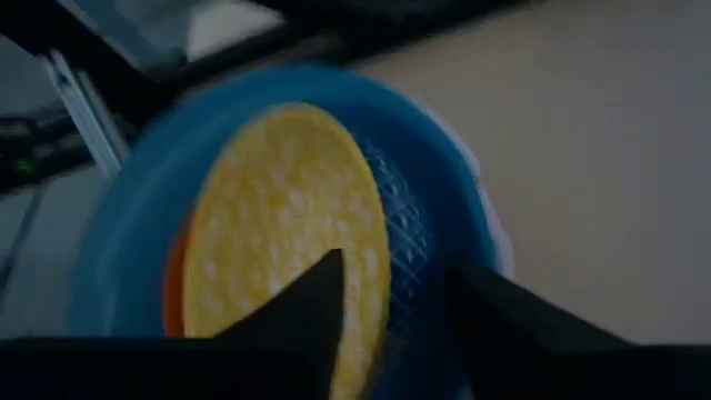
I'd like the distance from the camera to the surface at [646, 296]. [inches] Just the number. 7.3
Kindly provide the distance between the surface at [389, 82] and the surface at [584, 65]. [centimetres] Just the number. 14.3
